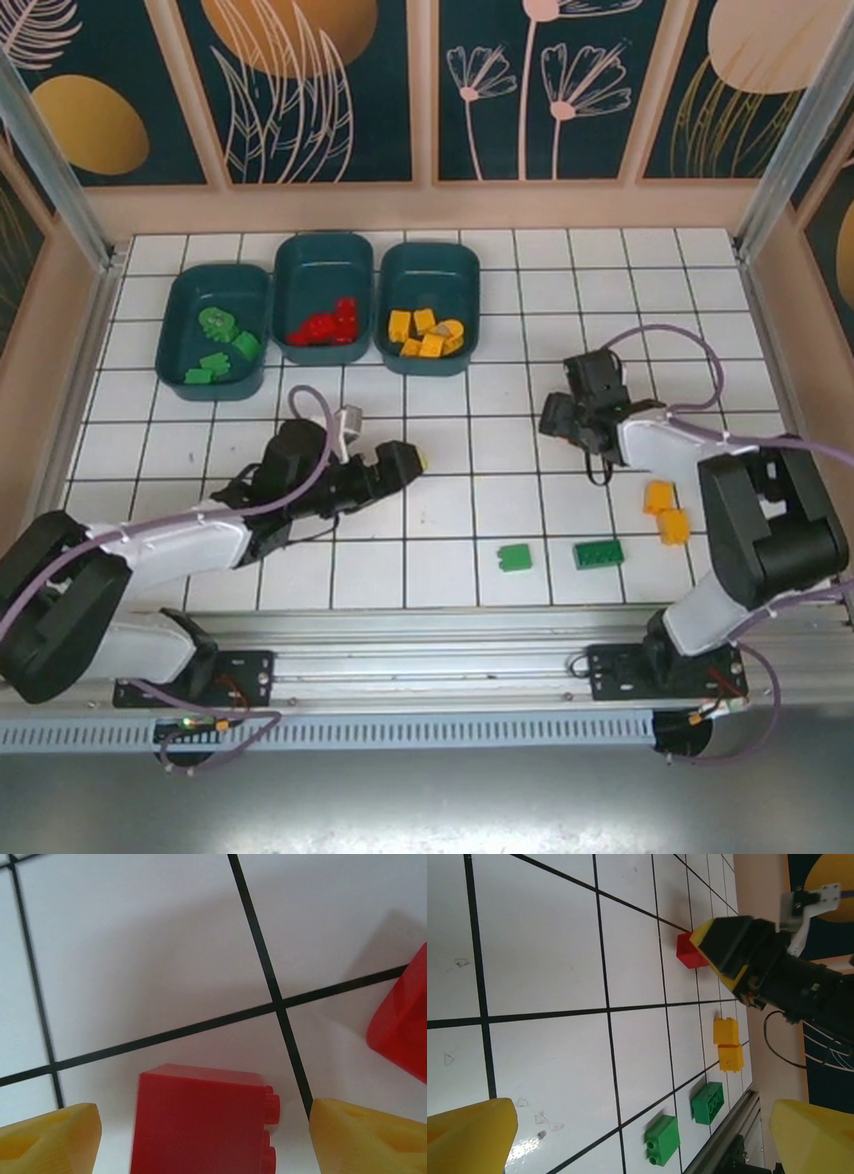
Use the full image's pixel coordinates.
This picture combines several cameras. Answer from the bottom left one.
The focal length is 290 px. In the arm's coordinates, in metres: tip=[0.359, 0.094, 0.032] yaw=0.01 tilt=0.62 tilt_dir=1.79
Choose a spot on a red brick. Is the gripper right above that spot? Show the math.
Red brick: at (201, 1124)
Spot straight below the gripper: (203, 1117)
Gap right in the picture ≈ 0.001 m
Gap up in the picture ≈ 0.000 m
Picture right, in the arm's axes = (cos(yaw), sin(yaw)) = (cos(0.01), sin(0.01)) = (1.000, 0.010)
Picture up, in the arm's axes = (-sin(yaw), cos(yaw)) = (-0.010, 1.000)
Move = gap right × picture right + gap up × picture up = 0.001 × (1.000, 0.010) + 0.000 × (-0.010, 1.000) = (0.001, 0.000) m
New position = tip + move = (0.359, 0.094) + (0.001, 0.000) = (0.360, 0.094) m
Length of the move = √(0.001² + 0.000²) = 0.001 m
Lined up (within 0.02 m)? 0.001 < 0.02, so yes
